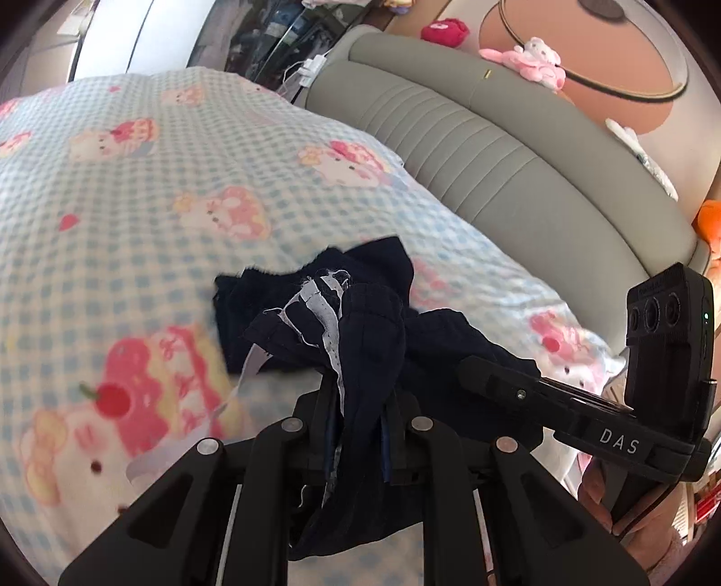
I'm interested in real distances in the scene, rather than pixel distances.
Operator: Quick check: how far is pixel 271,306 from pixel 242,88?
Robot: 81.8 cm
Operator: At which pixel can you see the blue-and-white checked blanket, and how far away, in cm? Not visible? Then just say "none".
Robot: 135,235, 24.8 cm
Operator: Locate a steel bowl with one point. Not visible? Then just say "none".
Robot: none
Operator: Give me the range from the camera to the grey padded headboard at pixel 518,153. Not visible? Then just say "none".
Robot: 52.9 cm
